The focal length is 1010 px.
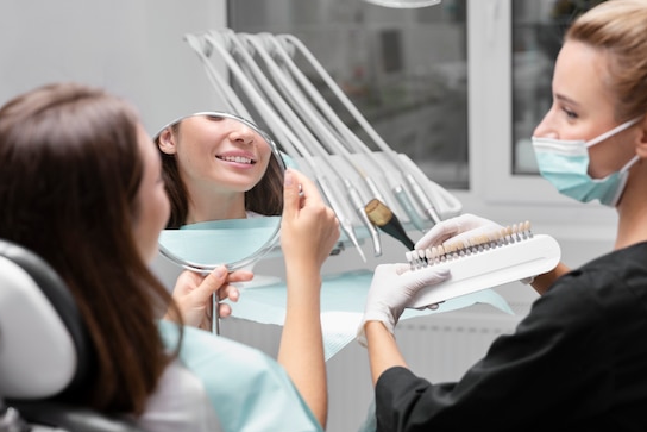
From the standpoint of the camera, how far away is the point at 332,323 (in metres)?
1.72

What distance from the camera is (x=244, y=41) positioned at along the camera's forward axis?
2298 mm

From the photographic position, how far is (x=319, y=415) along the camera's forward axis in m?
1.22

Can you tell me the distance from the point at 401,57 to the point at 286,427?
1948 mm

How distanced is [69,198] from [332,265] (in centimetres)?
176

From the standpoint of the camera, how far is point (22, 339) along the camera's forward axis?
36.2 inches

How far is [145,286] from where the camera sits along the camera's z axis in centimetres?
104

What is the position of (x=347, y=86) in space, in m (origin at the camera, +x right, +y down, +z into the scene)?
(0.07, -0.38, 2.93)

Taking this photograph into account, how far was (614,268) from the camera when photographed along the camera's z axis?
120 cm

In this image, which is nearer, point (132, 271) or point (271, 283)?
point (132, 271)

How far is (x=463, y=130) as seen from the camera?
9.41ft

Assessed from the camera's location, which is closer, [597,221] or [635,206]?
[635,206]

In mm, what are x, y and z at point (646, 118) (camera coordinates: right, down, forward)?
(396, -120, 1241)

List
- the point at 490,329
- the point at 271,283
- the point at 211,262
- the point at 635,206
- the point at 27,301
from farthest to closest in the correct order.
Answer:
the point at 490,329
the point at 271,283
the point at 211,262
the point at 635,206
the point at 27,301

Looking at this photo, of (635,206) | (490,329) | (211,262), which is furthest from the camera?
(490,329)

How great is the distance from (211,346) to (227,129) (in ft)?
1.70

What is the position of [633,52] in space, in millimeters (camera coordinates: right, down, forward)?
(375, -197, 1226)

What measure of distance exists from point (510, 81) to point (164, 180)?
4.75 ft

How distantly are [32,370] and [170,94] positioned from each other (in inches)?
71.9

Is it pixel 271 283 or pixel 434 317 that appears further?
pixel 434 317

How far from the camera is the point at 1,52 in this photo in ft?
6.78

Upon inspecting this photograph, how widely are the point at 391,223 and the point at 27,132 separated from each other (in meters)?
0.94

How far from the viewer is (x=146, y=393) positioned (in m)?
1.01
